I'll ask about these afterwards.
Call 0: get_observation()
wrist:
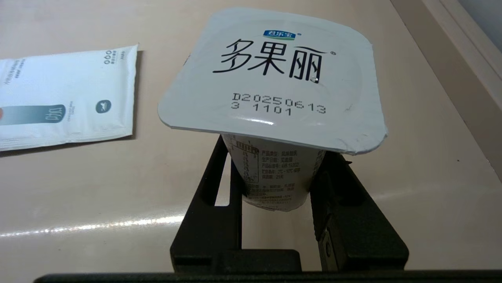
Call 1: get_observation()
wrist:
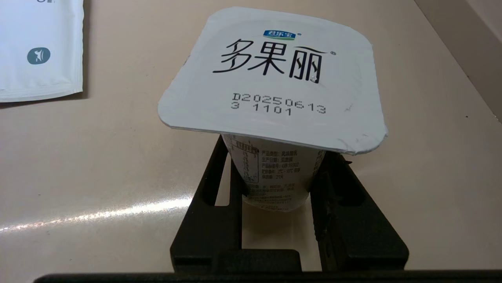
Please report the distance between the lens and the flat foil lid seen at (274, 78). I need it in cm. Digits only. 7.6
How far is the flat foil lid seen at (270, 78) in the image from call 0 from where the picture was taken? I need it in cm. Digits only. 7.4
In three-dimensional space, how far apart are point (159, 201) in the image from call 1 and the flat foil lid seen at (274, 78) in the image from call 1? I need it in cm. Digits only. 8.7
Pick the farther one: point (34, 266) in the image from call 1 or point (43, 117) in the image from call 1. point (43, 117) in the image from call 1
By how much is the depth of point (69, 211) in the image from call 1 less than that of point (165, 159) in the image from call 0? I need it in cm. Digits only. 6.6
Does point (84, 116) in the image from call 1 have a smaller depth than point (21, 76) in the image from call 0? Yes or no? Yes
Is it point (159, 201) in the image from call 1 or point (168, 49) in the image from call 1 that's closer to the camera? point (159, 201) in the image from call 1
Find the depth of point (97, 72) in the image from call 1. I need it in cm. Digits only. 16.2
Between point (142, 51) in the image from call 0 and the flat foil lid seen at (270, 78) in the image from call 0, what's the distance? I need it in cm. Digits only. 22.0
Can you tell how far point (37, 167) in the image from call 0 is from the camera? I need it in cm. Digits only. 18.7
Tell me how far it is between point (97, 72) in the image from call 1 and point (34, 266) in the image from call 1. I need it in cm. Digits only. 11.1
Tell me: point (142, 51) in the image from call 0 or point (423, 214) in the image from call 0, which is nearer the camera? point (423, 214) in the image from call 0
